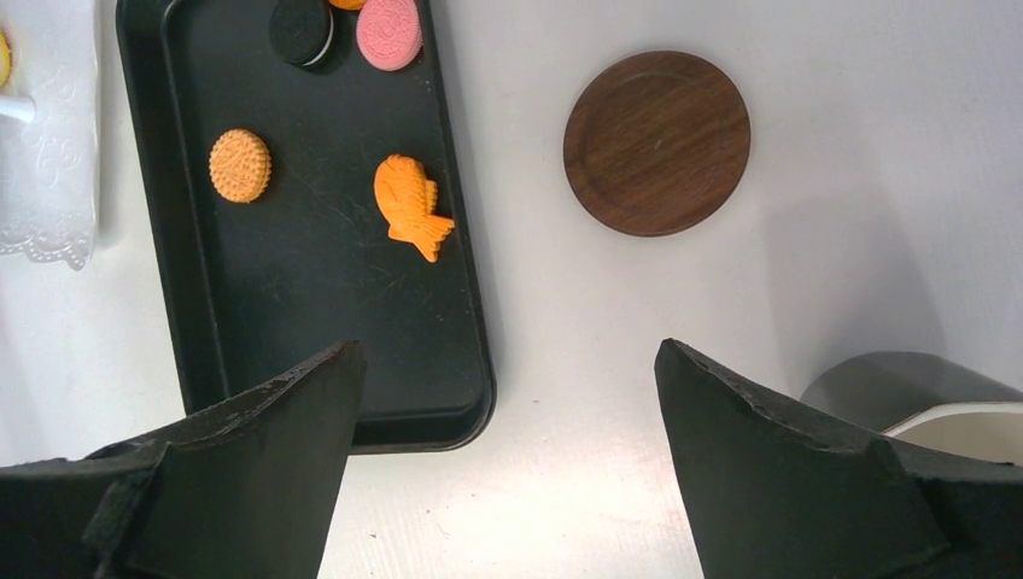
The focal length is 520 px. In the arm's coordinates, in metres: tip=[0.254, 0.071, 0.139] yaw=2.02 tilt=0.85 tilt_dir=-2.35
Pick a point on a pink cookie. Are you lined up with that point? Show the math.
Pink cookie: pixel (389, 33)
Going straight down, the gripper lands at: (603, 297)
Gap right in the picture: about -0.124 m
Gap up in the picture: about 0.148 m
Picture right, in the arm's axes = (cos(yaw), sin(yaw)) = (cos(2.02), sin(2.02)) = (-0.434, 0.901)
Picture up, in the arm's axes = (-sin(yaw), cos(yaw)) = (-0.901, -0.434)
Move = gap right * picture right + gap up * picture up = -0.124 * (-0.434, 0.901) + 0.148 * (-0.901, -0.434) = (-0.080, -0.176) m
New position = tip + move = (0.254, 0.071) + (-0.080, -0.176) = (0.174, -0.105) m
Distance to move = sqrt((-0.080)^2 + (-0.176)^2) = 0.193 m
Lined up (within 0.02 m)? 0.193 >= 0.02, so no
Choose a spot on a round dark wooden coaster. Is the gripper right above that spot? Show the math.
Round dark wooden coaster: pixel (659, 121)
Going straight down, the gripper lands at: (603, 297)
Gap right in the picture: about 0.027 m
Gap up in the picture: about 0.087 m
Picture right, in the arm's axes = (cos(yaw), sin(yaw)) = (cos(2.02), sin(2.02)) = (-0.434, 0.901)
Picture up, in the arm's axes = (-sin(yaw), cos(yaw)) = (-0.901, -0.434)
Move = gap right * picture right + gap up * picture up = 0.027 * (-0.434, 0.901) + 0.087 * (-0.901, -0.434) = (-0.090, -0.013) m
New position = tip + move = (0.254, 0.071) + (-0.090, -0.013) = (0.164, 0.058) m
Distance to move = sqrt((-0.090)^2 + (-0.013)^2) = 0.091 m
Lined up (within 0.02 m)? 0.091 >= 0.02, so no
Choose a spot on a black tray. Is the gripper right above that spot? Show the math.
Black tray: pixel (288, 278)
Going straight down, the gripper lands at: (603, 297)
Gap right in the picture: about -0.213 m
Gap up in the picture: about 0.004 m
Picture right, in the arm's axes = (cos(yaw), sin(yaw)) = (cos(2.02), sin(2.02)) = (-0.434, 0.901)
Picture up, in the arm's axes = (-sin(yaw), cos(yaw)) = (-0.901, -0.434)
Move = gap right * picture right + gap up * picture up = -0.213 * (-0.434, 0.901) + 0.004 * (-0.901, -0.434) = (0.089, -0.194) m
New position = tip + move = (0.254, 0.071) + (0.089, -0.194) = (0.343, -0.123) m
Distance to move = sqrt(0.089^2 + (-0.194)^2) = 0.213 m
Lined up (within 0.02 m)? 0.213 >= 0.02, so no
